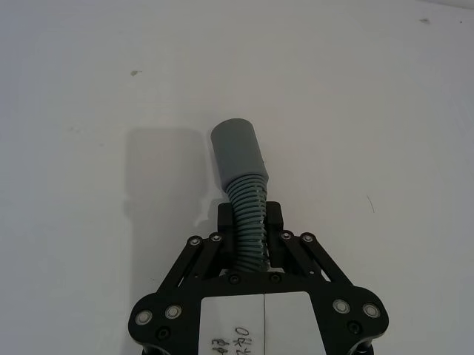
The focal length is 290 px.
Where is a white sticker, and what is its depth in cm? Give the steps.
Location: (255, 320)
Edge pixels: (200, 323), (316, 323)
Size in pixels = 316 - 200 = 116 px
Real size ~ 3.9 cm
Distance = focal length * real size / size in pixels = 290 * 3.9 / 116 = 9.8 cm
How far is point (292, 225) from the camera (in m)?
0.18
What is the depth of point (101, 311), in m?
0.15
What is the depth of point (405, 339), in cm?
15.2
